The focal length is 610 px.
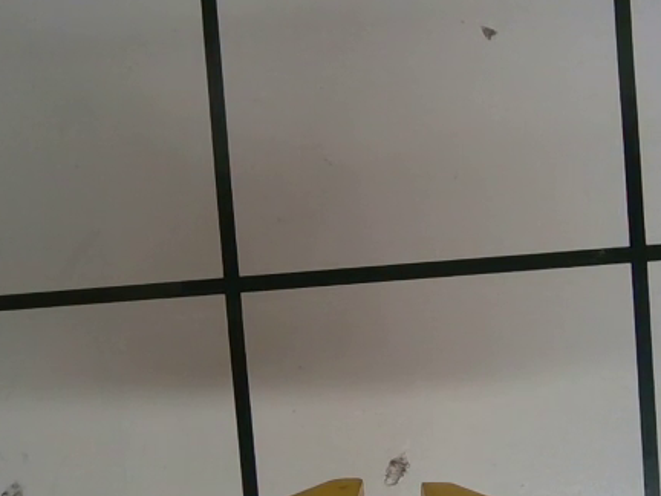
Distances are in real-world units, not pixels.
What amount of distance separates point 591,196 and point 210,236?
0.307 ft

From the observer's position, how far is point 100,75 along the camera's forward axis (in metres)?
0.158

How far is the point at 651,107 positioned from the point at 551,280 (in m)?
0.048

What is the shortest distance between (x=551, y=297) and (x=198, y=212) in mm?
89

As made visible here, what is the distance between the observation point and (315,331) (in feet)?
0.490

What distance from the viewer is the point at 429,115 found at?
148 millimetres

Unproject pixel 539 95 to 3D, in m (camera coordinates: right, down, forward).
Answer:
(0.050, -0.037, 0.145)

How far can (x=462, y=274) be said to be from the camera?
146mm

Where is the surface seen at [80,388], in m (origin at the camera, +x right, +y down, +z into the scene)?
(-0.063, 0.036, 0.156)

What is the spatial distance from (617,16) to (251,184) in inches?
3.83

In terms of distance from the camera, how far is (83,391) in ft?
0.513

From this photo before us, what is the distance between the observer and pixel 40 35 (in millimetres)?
160

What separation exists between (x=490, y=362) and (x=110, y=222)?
0.100 m

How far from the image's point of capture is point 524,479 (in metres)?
0.142

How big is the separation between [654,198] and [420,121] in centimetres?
6.0

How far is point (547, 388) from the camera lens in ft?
0.466

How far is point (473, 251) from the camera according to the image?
0.145m

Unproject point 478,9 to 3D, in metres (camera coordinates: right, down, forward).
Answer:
(0.036, -0.057, 0.147)
